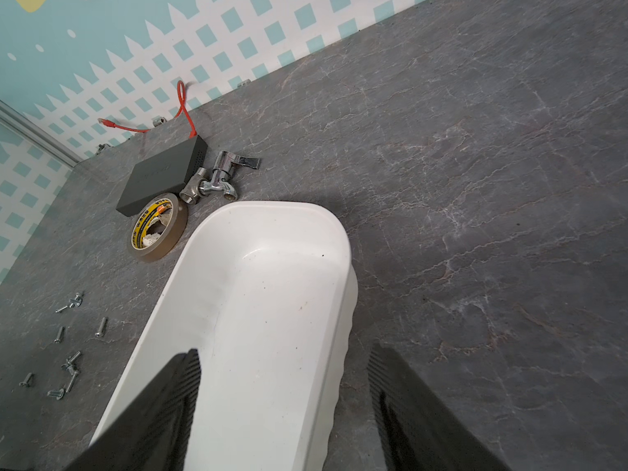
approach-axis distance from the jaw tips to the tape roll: 11.5 inches.
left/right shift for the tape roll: Left by 7.1 inches.
